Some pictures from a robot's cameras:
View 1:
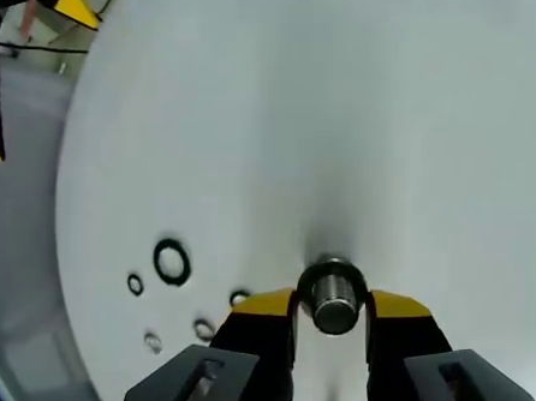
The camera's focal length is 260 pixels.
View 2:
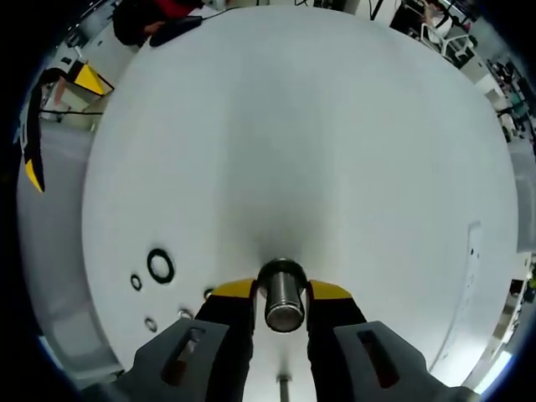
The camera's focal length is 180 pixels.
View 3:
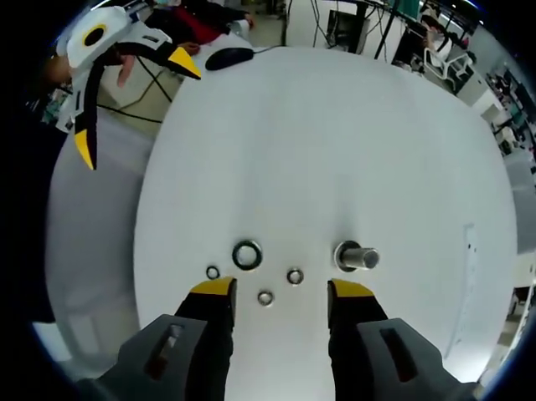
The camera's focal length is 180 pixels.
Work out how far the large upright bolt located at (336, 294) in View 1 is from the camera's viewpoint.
The camera is 9.6 centimeters from the large upright bolt located at (336, 294) in View 1.
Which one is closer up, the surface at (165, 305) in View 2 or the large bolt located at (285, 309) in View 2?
The nearer one is the large bolt located at (285, 309) in View 2.
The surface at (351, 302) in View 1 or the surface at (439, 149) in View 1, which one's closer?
The surface at (351, 302) in View 1, by the look of it.
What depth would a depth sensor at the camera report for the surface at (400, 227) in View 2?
It's roughly 13.6 centimeters from the lens.
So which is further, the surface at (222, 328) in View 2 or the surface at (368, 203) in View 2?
The surface at (368, 203) in View 2, it's more distant.
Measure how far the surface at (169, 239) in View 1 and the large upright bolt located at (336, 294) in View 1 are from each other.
Around 12.9 centimeters, point to point.
